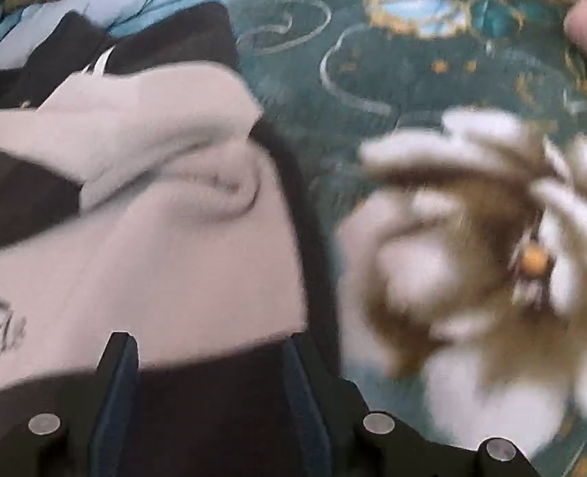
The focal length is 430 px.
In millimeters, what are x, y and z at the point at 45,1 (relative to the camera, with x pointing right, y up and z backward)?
(-265, 272, -364)

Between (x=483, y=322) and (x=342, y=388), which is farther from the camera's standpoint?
(x=483, y=322)

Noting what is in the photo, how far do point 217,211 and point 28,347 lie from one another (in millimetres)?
109

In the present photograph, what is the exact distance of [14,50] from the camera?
34.5 cm

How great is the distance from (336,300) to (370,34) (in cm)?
18.8

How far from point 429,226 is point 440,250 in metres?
0.01

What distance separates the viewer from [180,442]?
0.13 meters

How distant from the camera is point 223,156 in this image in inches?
7.17

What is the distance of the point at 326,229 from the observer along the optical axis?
0.18 m

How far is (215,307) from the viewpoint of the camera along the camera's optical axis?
0.15 meters

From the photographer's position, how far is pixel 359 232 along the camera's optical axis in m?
0.17

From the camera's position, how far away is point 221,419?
129 mm

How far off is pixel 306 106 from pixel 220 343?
0.14 m

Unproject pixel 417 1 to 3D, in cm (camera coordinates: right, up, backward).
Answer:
(9.9, 17.0, -26.9)

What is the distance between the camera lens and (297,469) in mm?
115

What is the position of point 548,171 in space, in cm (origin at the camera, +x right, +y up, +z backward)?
(11.9, 2.9, -16.9)

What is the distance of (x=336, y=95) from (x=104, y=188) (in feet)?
0.44

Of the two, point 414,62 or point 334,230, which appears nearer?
point 334,230

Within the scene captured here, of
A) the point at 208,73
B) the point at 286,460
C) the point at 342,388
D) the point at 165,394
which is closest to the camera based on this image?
the point at 342,388

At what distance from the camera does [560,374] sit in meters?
0.12

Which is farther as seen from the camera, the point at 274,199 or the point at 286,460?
the point at 274,199

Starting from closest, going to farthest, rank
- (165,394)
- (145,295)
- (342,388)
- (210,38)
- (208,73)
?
(342,388) → (165,394) → (145,295) → (208,73) → (210,38)

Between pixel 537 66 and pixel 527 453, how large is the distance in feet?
0.67
